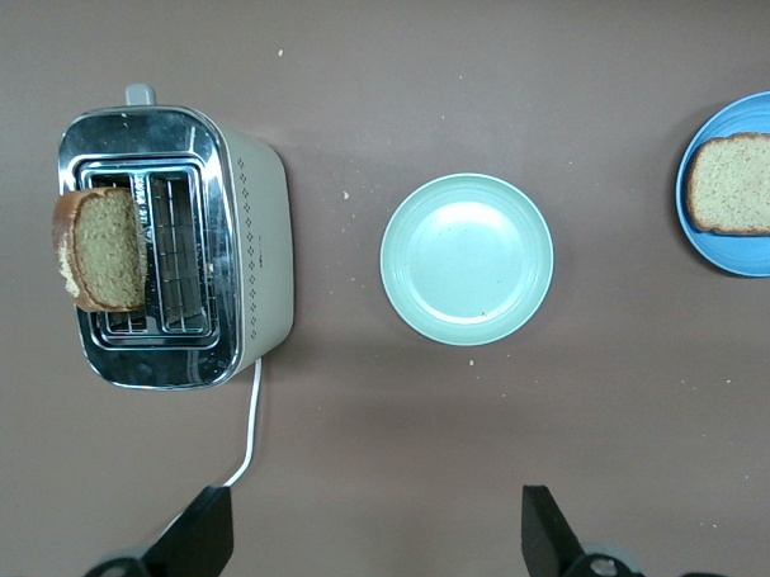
Q: Which side of the gripper, from the camera's view, would an incorrect description put the toaster on, right or left?
A: right
Q: Does the right half of the photo contain less or more of the toaster than the left half?
A: less
